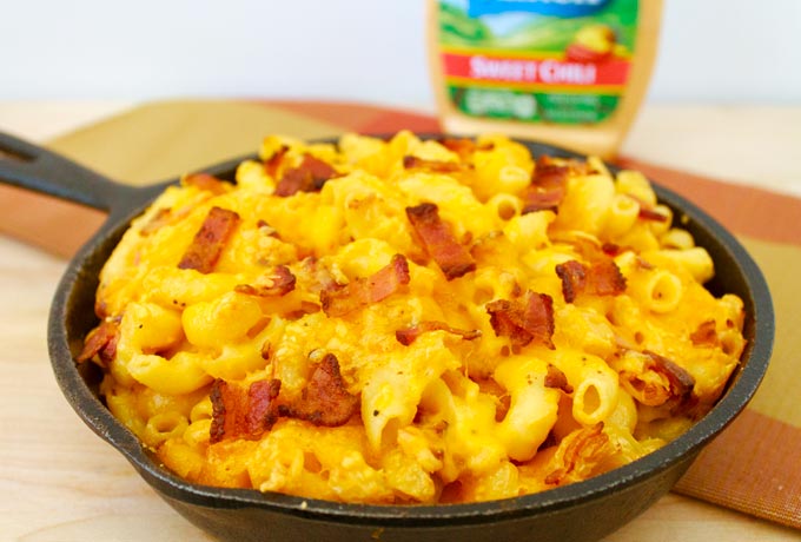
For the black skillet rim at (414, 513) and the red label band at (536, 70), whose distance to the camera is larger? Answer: The red label band.
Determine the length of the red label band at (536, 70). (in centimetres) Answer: 6.3 centimeters.
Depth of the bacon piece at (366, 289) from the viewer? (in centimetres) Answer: 34.2 centimeters.
